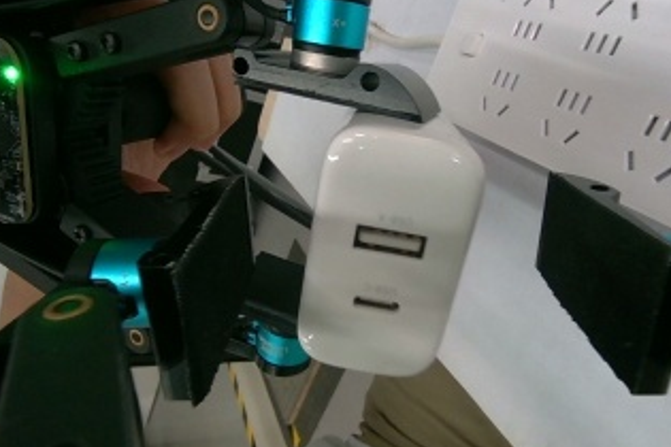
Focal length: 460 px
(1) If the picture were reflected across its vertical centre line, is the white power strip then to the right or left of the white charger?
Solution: left
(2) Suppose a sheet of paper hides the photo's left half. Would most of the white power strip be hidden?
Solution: no
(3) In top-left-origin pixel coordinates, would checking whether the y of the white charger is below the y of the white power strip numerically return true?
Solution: no
